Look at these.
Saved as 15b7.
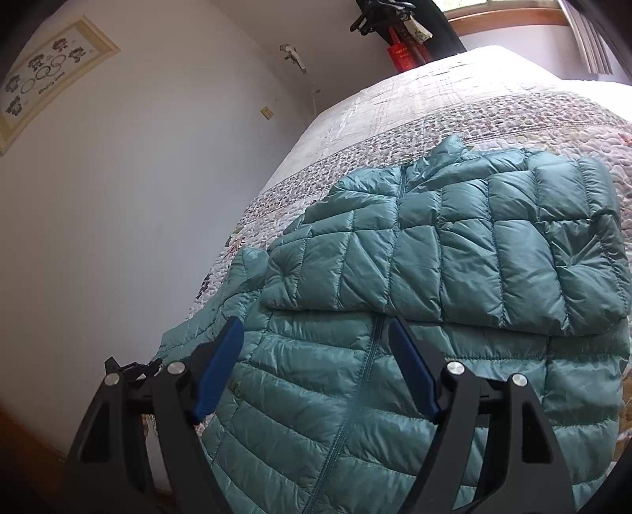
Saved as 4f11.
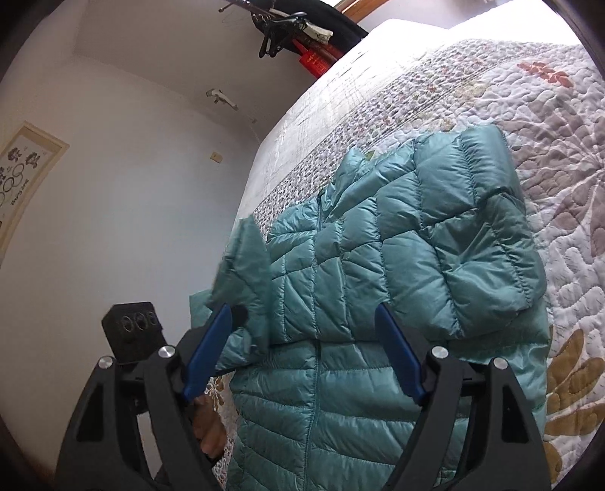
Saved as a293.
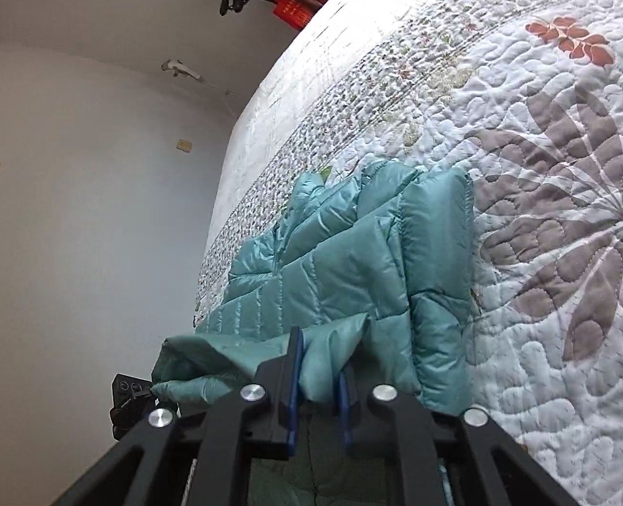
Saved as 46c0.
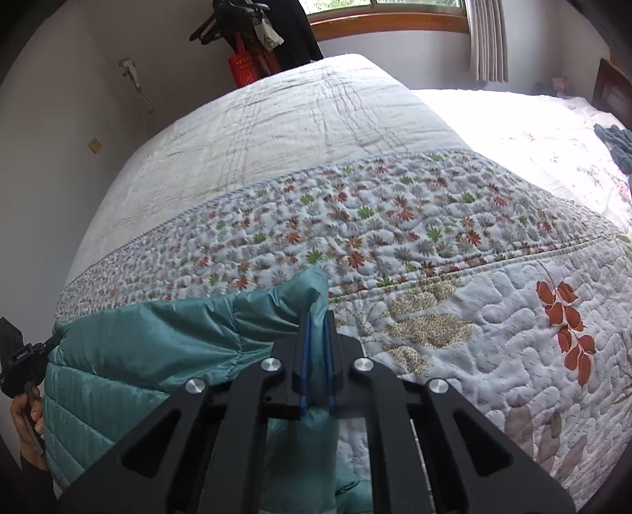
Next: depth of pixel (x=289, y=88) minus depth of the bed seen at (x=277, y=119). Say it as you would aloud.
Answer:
Ten centimetres
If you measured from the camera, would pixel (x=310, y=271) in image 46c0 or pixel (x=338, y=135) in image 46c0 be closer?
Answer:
Pixel (x=310, y=271) in image 46c0
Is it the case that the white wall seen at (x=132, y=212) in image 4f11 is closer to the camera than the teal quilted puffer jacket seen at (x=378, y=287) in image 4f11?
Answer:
No
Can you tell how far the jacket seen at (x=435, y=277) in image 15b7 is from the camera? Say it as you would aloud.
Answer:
Eighteen centimetres
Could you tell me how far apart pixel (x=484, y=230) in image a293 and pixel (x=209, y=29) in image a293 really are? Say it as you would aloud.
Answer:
One hundred ninety-four centimetres
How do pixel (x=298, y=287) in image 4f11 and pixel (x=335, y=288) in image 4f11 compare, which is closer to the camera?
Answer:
Pixel (x=335, y=288) in image 4f11
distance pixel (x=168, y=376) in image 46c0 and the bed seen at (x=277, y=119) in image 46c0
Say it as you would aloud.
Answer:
Forty-one centimetres
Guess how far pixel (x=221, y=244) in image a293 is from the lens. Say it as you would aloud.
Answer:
Seventy-two centimetres
